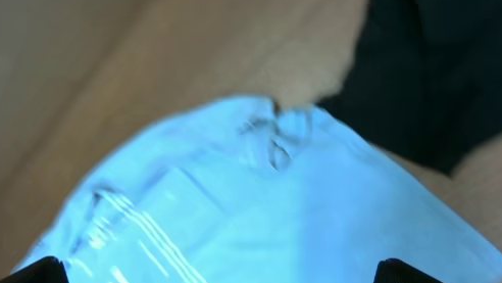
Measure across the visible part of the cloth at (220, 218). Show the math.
Physical size ≈ 48.8 cm
Edges: (57, 218), (459, 218)
Apparent size = 459 − 57 = 402 px
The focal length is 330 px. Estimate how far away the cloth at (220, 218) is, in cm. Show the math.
Distance = focal length × physical size ÷ apparent size = 330 × 48.8 ÷ 402 = 40.1 cm
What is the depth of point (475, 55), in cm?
28.6
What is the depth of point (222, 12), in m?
0.392
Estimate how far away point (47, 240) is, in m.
0.504
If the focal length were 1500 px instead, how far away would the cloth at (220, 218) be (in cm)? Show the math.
Distance = focal length × physical size ÷ apparent size = 1500 × 48.8 ÷ 402 = 182.1 cm
